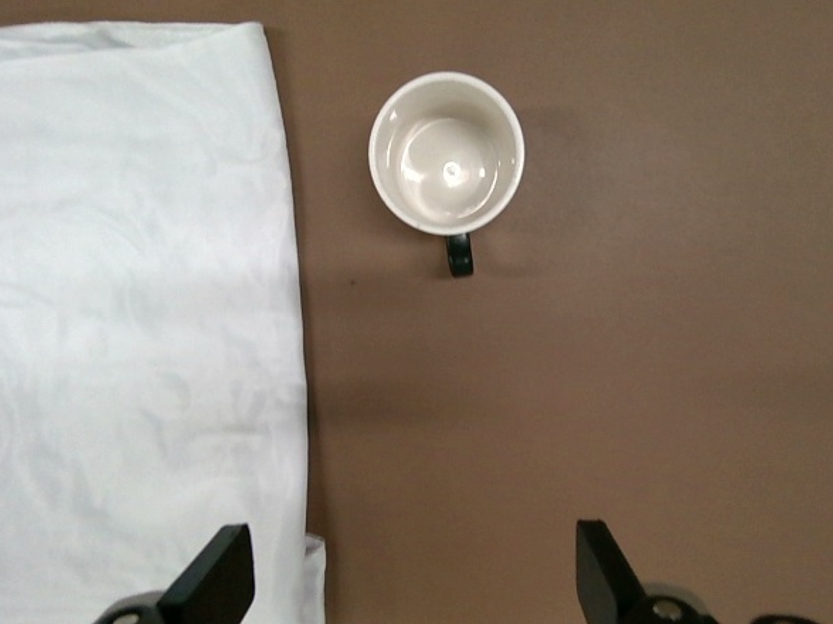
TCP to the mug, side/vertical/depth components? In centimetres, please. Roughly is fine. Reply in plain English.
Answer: In gripper coordinates, the offset from the fingertips to the mug is 1 cm right, 17 cm up and 26 cm forward.
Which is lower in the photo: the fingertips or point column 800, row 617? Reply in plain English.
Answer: Point column 800, row 617 is lower in the photo.
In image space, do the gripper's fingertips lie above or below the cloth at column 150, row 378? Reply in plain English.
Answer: In the photo, the gripper's fingertips are below the cloth at column 150, row 378.
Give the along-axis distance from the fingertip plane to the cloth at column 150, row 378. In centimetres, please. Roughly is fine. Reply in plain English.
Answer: In the gripper's forward direction, the gap from the tips to the cloth measures 29 cm.
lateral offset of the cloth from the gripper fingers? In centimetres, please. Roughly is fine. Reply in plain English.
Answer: The lateral offset of the cloth from the gripper fingertips is 23 cm left.
